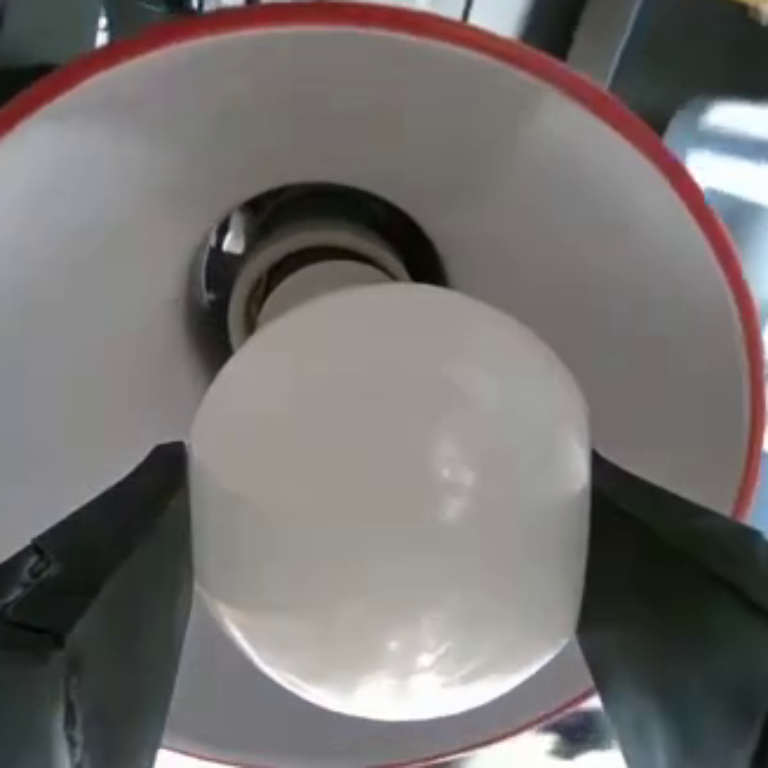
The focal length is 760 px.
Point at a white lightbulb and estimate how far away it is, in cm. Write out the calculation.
Position in the image: (386, 487)
Edges: (388, 283), (388, 719)
Apparent size = 719 - 283 = 436 px
Physical size ≈ 5.5 cm
Depth = focal length × physical size / apparent size = 760 × 5.5 / 436 = 9.6 cm
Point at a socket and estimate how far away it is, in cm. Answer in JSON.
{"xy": [297, 264], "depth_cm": 13.6}
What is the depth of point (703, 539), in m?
0.074
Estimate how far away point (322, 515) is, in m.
0.092
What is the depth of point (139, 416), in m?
0.155
